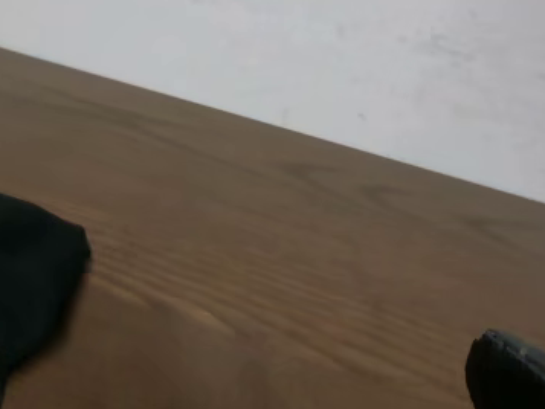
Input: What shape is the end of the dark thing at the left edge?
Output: It has a blunt, rounded end.
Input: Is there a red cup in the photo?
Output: No, there isn't.
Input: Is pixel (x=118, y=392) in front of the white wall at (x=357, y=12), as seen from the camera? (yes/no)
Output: Yes
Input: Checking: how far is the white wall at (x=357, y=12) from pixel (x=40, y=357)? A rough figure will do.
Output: ~46 cm
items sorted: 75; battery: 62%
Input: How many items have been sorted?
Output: 75 items have been sorted.
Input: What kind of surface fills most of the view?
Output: It is a brown surface with a wood grain pattern.
